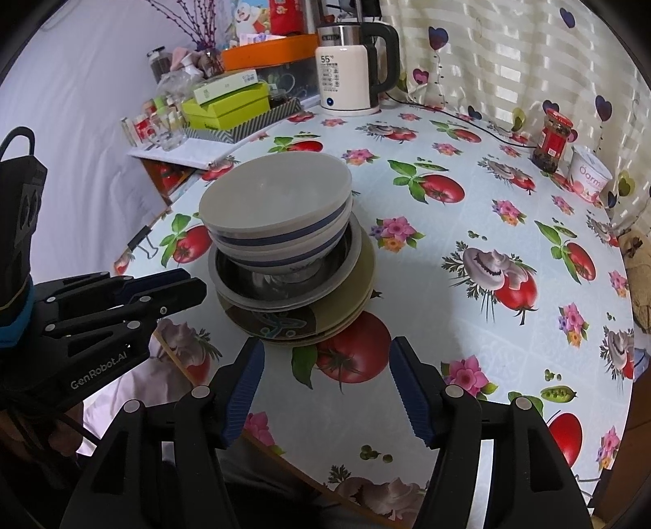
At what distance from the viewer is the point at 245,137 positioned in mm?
502

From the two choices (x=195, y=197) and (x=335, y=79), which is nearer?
(x=195, y=197)

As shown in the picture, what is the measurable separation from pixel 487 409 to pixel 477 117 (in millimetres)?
695

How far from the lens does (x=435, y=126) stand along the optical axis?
0.457 metres

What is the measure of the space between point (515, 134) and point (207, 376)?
77.6 centimetres

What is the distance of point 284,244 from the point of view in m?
0.144

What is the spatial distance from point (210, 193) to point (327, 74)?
18.22 inches

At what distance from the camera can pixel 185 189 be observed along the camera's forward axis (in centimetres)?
82.1

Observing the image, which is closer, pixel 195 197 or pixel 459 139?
pixel 195 197

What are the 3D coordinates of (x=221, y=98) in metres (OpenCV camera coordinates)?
(-0.233, -0.379, 0.444)

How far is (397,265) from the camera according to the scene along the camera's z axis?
0.246m

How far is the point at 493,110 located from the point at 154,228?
782 millimetres

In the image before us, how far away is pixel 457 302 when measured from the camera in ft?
0.701

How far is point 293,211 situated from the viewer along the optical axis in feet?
0.616

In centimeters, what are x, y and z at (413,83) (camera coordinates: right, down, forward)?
(23.9, -49.4, 52.3)

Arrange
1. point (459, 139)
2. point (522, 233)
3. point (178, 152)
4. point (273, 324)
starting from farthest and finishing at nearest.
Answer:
point (178, 152)
point (459, 139)
point (522, 233)
point (273, 324)

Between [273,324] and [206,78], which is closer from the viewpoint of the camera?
[273,324]

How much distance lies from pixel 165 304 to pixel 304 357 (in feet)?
0.398

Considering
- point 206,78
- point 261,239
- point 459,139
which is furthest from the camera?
point 206,78

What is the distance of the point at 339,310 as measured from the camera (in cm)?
18.7

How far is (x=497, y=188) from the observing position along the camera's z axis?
1.023 feet

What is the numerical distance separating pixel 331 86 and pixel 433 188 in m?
0.351

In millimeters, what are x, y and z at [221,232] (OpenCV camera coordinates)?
(-61, -19, 138)
